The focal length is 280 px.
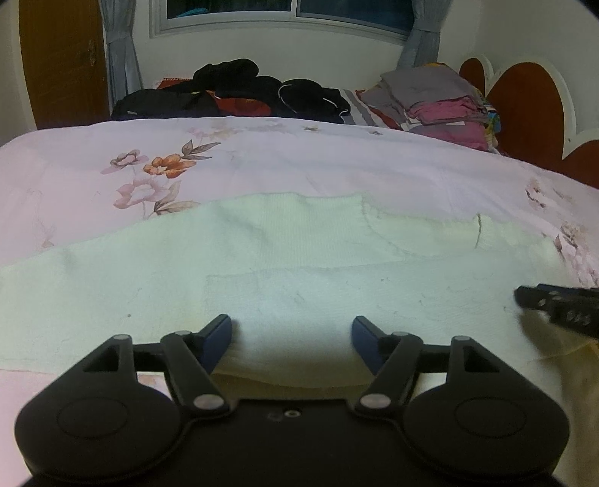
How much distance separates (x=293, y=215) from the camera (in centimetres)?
24.1

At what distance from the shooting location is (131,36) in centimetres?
114.9

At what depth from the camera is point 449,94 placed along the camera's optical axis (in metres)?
1.081

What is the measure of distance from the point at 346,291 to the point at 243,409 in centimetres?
14.3

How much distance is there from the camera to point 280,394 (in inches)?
5.48

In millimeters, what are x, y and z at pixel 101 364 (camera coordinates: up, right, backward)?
(-40, -66, -72)

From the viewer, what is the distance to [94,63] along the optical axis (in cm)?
119.5

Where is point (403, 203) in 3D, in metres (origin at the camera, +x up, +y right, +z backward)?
(0.041, 0.106, -0.275)

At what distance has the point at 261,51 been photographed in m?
1.413

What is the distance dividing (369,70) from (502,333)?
71.34 inches

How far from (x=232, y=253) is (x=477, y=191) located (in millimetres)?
321

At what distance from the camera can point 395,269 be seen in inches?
8.30

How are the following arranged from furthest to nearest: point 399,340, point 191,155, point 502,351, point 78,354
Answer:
point 191,155
point 502,351
point 78,354
point 399,340

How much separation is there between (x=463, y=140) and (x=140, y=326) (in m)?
1.326

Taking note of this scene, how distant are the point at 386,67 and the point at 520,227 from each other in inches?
66.06

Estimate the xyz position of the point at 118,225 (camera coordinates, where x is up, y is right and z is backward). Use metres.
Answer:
(0.018, -0.160, -0.215)

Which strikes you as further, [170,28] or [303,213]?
[170,28]

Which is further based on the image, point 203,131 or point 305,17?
point 305,17

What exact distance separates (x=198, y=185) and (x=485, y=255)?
0.289 m

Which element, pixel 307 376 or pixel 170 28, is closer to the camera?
pixel 307 376

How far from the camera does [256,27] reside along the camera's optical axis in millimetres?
1311

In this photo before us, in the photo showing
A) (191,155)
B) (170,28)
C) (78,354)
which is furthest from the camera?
(170,28)

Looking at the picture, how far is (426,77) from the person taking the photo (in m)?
1.213
